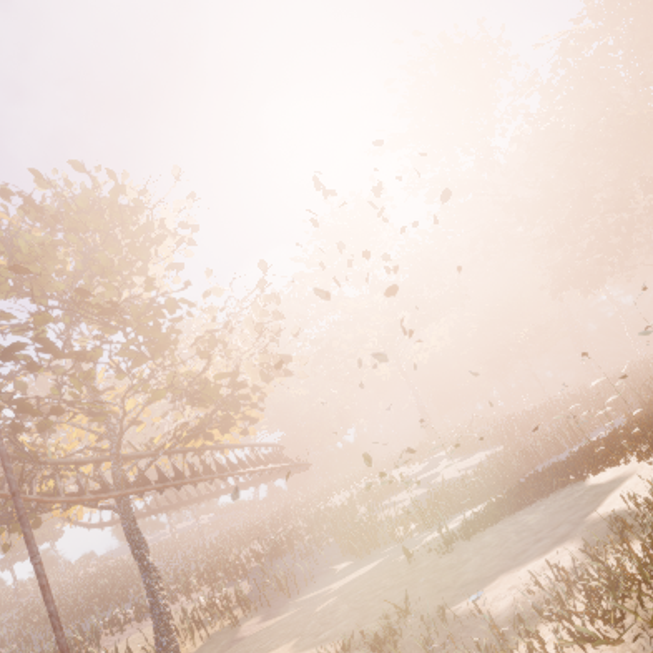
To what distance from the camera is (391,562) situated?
16093mm

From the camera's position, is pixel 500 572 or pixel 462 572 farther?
pixel 462 572

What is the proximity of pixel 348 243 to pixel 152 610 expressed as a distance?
38.4 metres

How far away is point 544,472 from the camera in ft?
43.6

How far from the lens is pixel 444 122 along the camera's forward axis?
59.5m

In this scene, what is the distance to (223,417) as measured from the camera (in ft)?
78.2

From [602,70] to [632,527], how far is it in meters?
56.8

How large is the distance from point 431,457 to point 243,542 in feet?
53.6

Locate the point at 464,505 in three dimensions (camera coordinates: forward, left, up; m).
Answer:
(22.06, -6.04, -7.79)

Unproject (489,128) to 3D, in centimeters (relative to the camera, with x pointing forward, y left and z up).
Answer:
(5672, -1766, 2092)

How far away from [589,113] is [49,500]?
53.8 meters

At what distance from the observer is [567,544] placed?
7937 mm

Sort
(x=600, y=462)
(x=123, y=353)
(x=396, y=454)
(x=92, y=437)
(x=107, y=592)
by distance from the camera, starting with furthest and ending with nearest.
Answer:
(x=396, y=454) > (x=107, y=592) > (x=92, y=437) > (x=123, y=353) > (x=600, y=462)

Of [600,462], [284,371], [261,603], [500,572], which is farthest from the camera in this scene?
[284,371]

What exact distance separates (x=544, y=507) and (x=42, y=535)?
5768 centimetres

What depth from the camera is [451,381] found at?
75062 millimetres

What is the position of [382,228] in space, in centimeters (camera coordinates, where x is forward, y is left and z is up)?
(5378, -597, 968)

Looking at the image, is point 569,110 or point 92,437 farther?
point 569,110

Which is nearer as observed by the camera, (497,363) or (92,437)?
(92,437)

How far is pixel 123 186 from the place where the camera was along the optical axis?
22.2 meters

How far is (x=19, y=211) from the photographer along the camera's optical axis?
19.5m

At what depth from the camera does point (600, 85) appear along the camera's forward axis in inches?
1793

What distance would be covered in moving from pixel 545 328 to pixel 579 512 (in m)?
46.2
